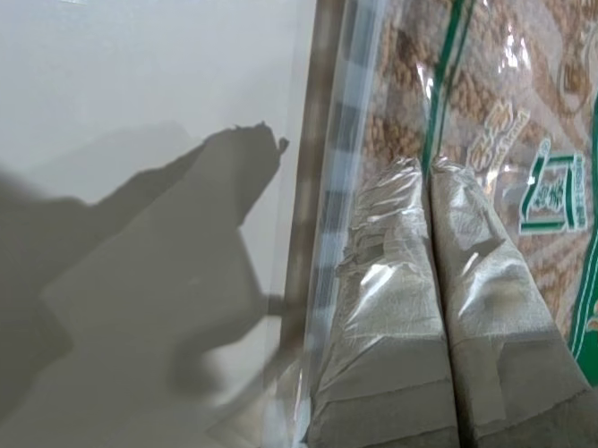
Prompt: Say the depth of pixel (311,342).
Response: Approximately 8 in.

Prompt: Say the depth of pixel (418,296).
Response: Approximately 3 in.

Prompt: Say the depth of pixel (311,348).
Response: Approximately 8 in.

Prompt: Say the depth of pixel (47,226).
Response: Approximately 6 in.

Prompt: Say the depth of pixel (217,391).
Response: Approximately 8 in.

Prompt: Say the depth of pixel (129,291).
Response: Approximately 7 in.

